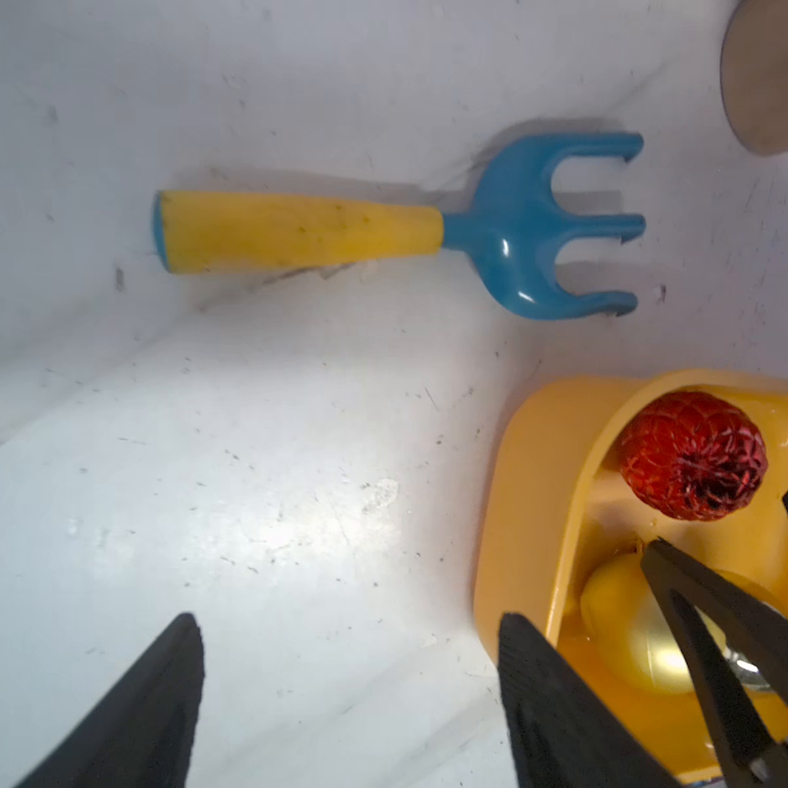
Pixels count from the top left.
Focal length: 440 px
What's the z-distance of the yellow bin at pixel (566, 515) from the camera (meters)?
About 0.153 m.
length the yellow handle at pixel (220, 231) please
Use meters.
About 0.100 m.
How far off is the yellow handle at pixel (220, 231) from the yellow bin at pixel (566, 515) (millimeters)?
About 148 mm.
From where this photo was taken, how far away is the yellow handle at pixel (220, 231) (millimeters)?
About 145 mm.
